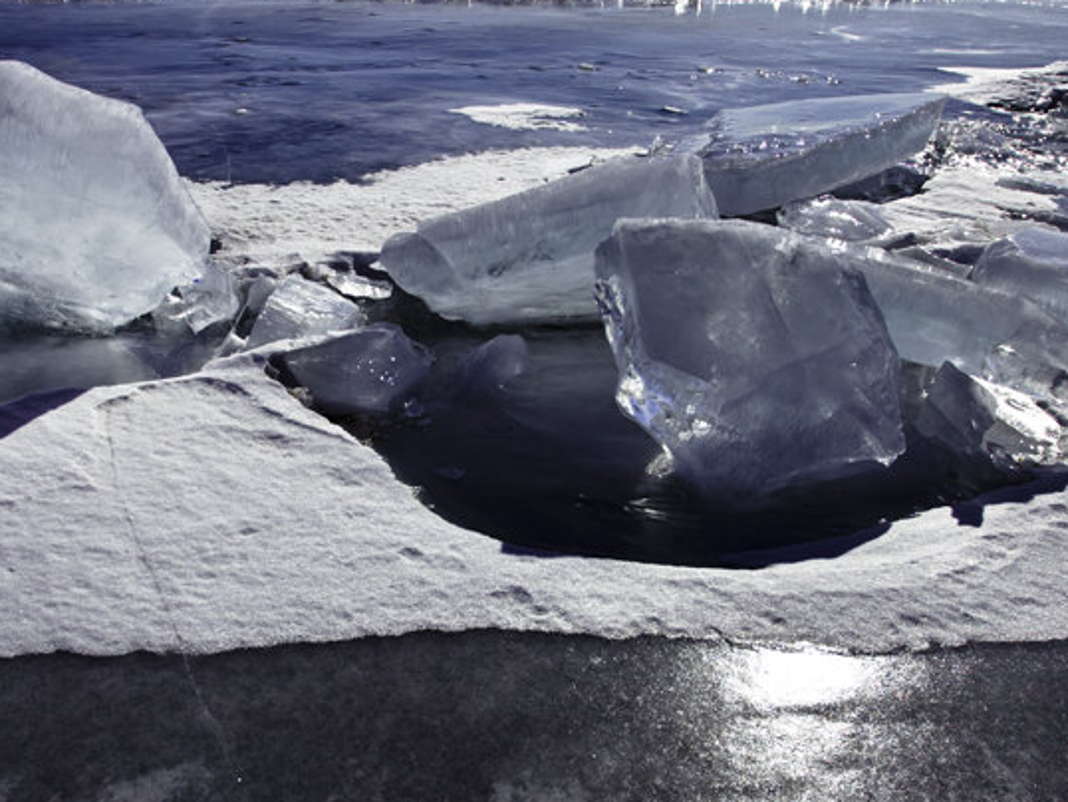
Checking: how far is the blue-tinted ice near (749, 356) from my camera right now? Roughly 178.0 centimetres.
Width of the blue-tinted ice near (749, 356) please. Roughly 39.9 centimetres.
